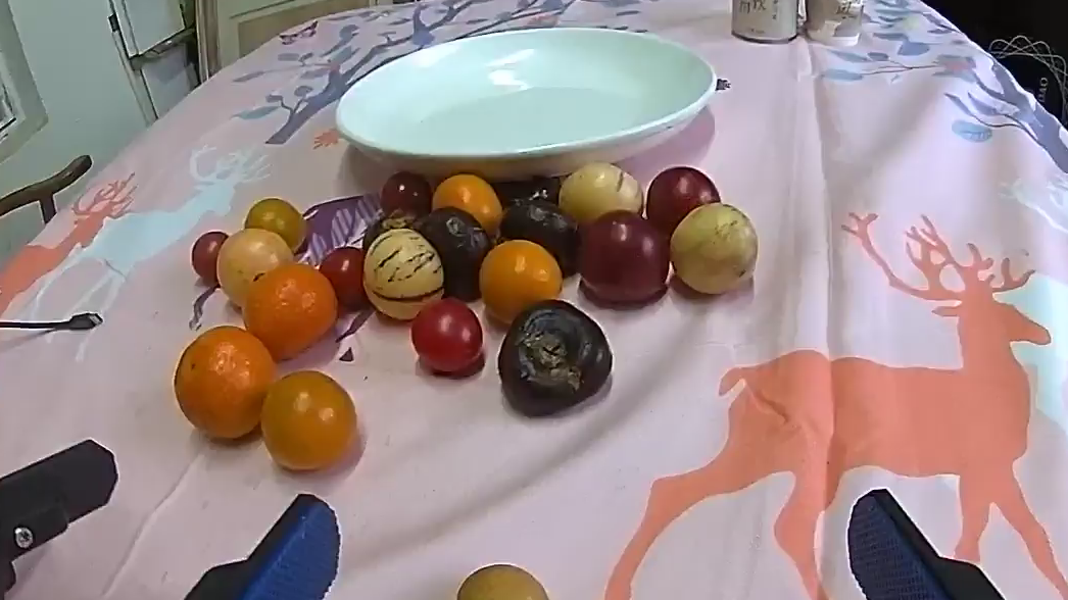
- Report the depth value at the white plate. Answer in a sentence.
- I'd estimate 446 millimeters.
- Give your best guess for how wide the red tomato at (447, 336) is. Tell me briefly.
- 30 millimeters
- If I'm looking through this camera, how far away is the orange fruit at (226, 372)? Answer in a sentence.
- The depth is 218 millimeters.
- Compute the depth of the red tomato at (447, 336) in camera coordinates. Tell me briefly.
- Maybe 248 millimeters.
